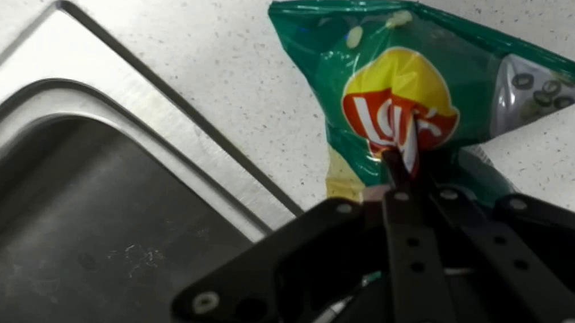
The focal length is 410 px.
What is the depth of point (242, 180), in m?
0.304
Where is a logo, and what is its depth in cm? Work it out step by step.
Location: (399, 112)
Opposite edges: (366, 65), (434, 148)
Apparent span = sqrt((434 - 366)^2 + (148 - 65)^2) = 107 px
Actual span ≈ 3.8 cm
Distance = focal length * actual span / apparent span = 410 * 3.8 / 107 = 14.6 cm
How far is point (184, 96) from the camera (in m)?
0.282
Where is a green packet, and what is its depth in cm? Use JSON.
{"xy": [427, 82], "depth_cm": 13.8}
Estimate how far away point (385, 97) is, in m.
0.144
